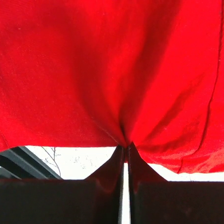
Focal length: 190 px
* **claw tip to the cloth located at [118, 69] distance (meters):** 0.068
